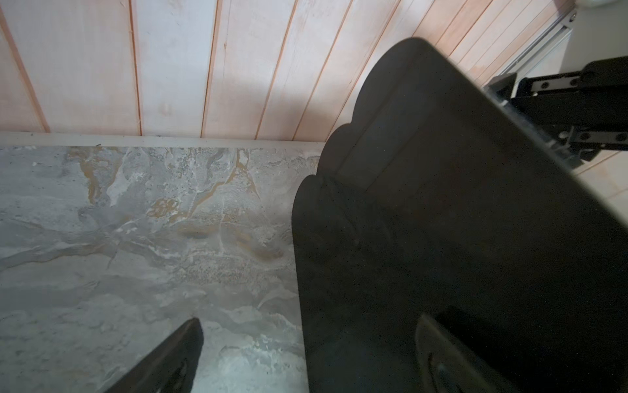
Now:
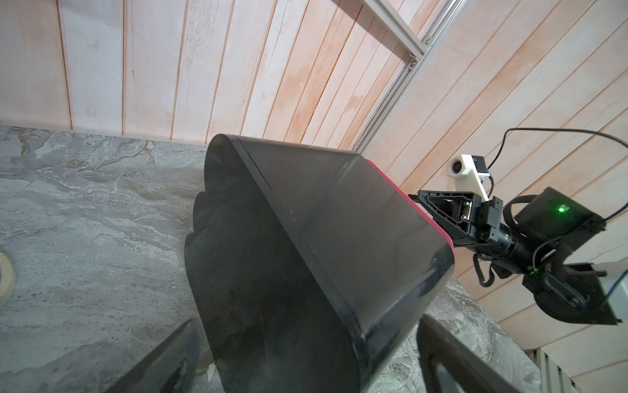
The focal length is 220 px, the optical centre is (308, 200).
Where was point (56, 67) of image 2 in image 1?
[120, 44]
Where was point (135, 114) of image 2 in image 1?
[220, 109]
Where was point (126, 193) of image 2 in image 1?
[236, 254]
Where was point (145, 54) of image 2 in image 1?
[246, 15]
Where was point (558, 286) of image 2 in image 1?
moved
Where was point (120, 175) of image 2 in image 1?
[221, 219]
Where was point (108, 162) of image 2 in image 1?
[202, 198]
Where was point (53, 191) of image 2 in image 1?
[144, 269]
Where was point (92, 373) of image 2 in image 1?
out of view
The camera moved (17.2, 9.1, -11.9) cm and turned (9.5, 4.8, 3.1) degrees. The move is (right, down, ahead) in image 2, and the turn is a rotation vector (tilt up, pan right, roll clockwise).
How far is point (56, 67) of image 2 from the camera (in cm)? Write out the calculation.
In image 1: (120, 44)
Lens distortion: small, but non-square pixels can throw off triangulation
Estimated depth ≈ 30.6 cm
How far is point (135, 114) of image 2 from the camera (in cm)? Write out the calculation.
In image 1: (220, 109)
Lens distortion: small
With the camera's turn undone = (220, 109) rotated by (-9.5, -4.8, -3.1) degrees = (199, 152)
Parallax in x = 199 - 135 = 64 px
Pixels from centre = 199 - 308 = -109 px
Depth = (focal length * move right - pixels from centre * move ahead) / parallax = (220 * 17.2 - (-109) * (-11.9)) / 64 = (3784 - 1297.1) / 64 = 2486.9 / 64 = 38.9 cm
